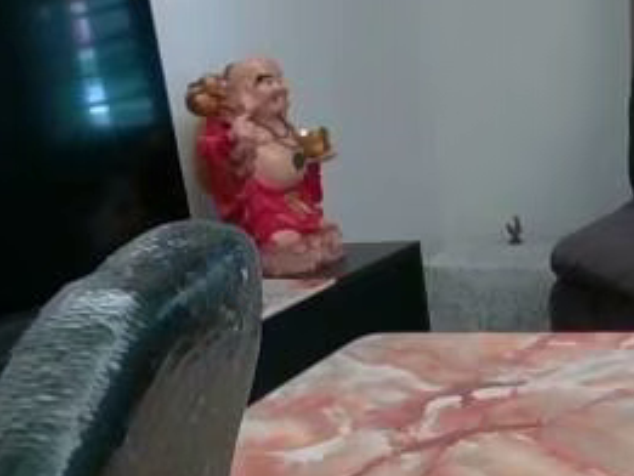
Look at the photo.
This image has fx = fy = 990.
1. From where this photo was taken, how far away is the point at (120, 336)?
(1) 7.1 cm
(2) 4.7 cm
1
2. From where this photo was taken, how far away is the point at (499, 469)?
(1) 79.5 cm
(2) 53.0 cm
2
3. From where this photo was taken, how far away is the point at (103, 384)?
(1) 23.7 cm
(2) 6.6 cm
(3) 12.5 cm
2
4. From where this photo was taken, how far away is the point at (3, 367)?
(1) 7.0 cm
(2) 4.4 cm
1
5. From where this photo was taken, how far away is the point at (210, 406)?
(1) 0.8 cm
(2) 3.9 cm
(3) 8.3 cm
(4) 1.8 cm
3
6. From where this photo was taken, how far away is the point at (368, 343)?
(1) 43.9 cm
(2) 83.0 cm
2
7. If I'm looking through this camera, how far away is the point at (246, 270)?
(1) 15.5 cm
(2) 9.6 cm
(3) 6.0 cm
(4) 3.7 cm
2
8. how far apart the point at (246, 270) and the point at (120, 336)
2.7 cm
